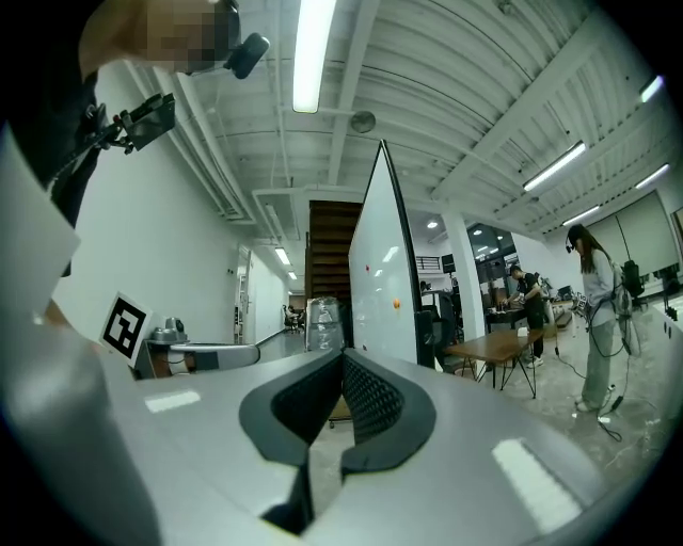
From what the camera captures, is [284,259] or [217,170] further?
[284,259]

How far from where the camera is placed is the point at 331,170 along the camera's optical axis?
1.681m

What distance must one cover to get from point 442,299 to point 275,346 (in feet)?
11.282

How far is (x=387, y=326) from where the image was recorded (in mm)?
519

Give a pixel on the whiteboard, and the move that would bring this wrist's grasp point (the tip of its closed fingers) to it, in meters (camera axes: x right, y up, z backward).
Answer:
(378, 277), offset (0.148, 0.024, -0.525)

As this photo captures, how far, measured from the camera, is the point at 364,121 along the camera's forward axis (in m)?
0.967

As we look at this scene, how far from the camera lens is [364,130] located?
1.044 meters

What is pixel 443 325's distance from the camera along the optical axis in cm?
138.5

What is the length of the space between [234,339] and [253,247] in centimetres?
184.4

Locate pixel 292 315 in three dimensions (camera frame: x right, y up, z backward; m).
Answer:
(-1.416, -1.272, -4.374)

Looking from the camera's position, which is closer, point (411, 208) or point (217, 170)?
point (217, 170)

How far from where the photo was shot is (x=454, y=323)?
2.207 metres

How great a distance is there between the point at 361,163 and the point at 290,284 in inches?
134.97

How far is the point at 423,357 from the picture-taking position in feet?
0.922

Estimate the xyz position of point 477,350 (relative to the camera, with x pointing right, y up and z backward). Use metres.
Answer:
(1.087, -0.646, -0.995)

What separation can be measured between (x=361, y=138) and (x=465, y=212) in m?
2.136

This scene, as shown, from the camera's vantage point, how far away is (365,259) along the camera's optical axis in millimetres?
850

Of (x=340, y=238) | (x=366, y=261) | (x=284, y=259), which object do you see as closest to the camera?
(x=366, y=261)
